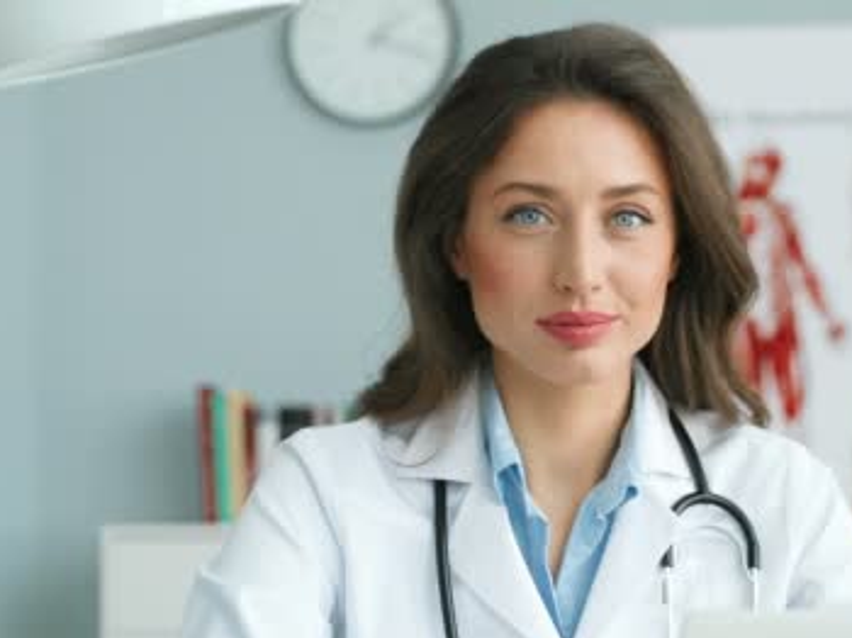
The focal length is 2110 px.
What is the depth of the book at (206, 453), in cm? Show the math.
Edge pixels: (204, 384), (208, 522)
True size ≈ 25.1 cm
Size in pixels = √((208 − 204)² + (522 − 384)²) = 138 px
Distance = focal length × true size ÷ size in pixels = 2110 × 25.1 ÷ 138 = 383.8 cm
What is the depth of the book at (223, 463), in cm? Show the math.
Edge pixels: (219, 390), (224, 520)
True size ≈ 23.6 cm
Size in pixels = √((224 − 219)² + (520 − 390)²) = 130 px
Distance = focal length × true size ÷ size in pixels = 2110 × 23.6 ÷ 130 = 383.0 cm
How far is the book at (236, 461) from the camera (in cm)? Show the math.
Edge pixels: (237, 390), (238, 512)
True size ≈ 22.0 cm
Size in pixels = √((238 − 237)² + (512 − 390)²) = 122 px
Distance = focal length × true size ÷ size in pixels = 2110 × 22.0 ÷ 122 = 380.5 cm
